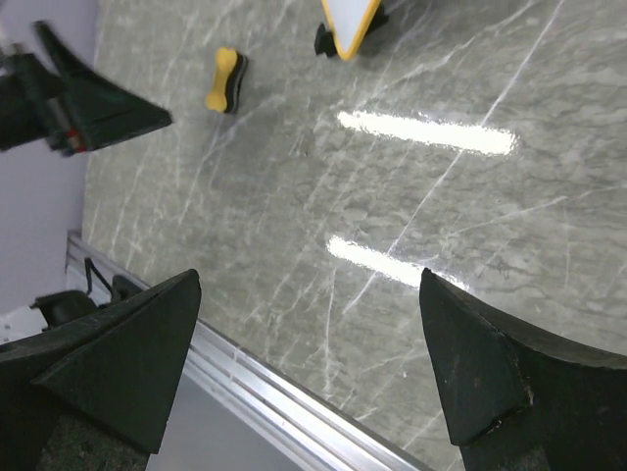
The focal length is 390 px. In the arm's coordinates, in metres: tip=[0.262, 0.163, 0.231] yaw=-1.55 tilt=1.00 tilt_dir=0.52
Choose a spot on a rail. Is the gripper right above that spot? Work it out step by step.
Rail: pixel (284, 402)
Going straight down, the gripper lands at: (471, 247)
Gap right in the picture ≈ -0.211 m
Gap up in the picture ≈ -0.195 m
Picture right, in the arm's axes = (cos(yaw), sin(yaw)) = (cos(-1.55), sin(-1.55)) = (0.021, -1.000)
Picture up, in the arm's axes = (-sin(yaw), cos(yaw)) = (1.000, 0.021)
Move = gap right × picture right + gap up × picture up = -0.211 × (0.021, -1.000) + (-0.195) × (1.000, 0.021) = (-0.199, 0.207) m
Goal = tip + move = (0.262, 0.163) + (-0.199, 0.207) = (0.063, 0.370) m
Distance to move = √((-0.199)² + 0.207²) = 0.287 m
Lined up (within 0.02 m)? 0.287 ≥ 0.02, so no
